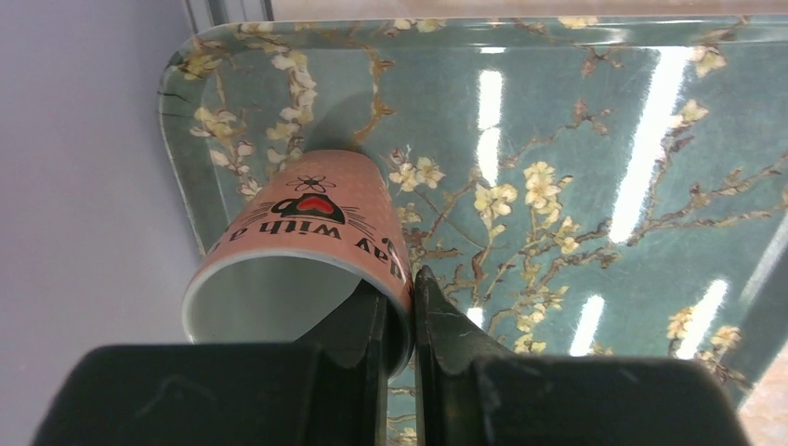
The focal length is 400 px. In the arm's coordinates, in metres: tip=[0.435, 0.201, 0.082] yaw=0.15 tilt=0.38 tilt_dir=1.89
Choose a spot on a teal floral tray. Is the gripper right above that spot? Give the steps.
Teal floral tray: pixel (572, 138)
Where the gripper would land: (408, 209)
Offset right in the picture ~ 0.072 m
Offset up in the picture ~ 0.037 m
Picture right, in the arm's axes = (cos(yaw), sin(yaw)) = (cos(0.15), sin(0.15)) = (0.989, 0.149)
Picture up, in the arm's axes = (-sin(yaw), cos(yaw)) = (-0.149, 0.989)
Move = offset right * picture right + offset up * picture up = 0.072 * (0.989, 0.149) + 0.037 * (-0.149, 0.989) = (0.066, 0.047) m
New position = tip + move = (0.435, 0.201) + (0.066, 0.047) = (0.501, 0.248) m
Length of the move = sqrt(0.066**2 + 0.047**2) = 0.081 m
Lined up (within 0.02 m)? 0.081 >= 0.02, so no
